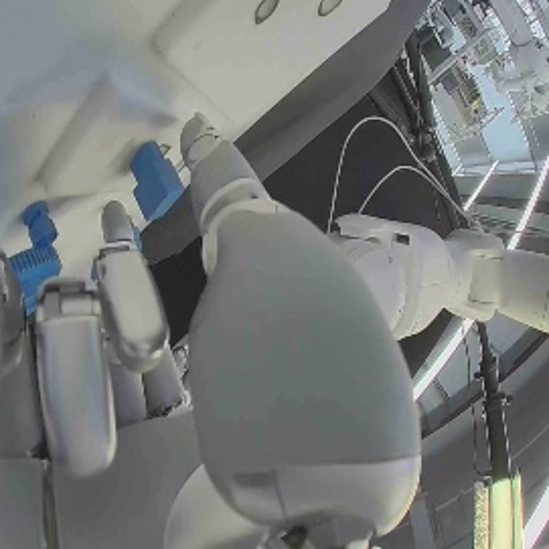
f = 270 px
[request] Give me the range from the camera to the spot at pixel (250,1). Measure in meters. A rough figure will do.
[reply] 0.08 meters.
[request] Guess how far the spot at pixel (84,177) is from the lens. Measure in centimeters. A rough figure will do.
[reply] 9 centimeters.
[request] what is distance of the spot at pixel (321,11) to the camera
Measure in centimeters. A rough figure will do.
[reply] 12 centimeters.
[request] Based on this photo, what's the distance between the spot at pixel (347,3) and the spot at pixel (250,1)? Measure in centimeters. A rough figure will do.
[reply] 9 centimeters.
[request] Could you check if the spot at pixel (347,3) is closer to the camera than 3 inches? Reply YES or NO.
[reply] NO.
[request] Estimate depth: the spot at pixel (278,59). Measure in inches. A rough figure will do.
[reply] 5 inches.
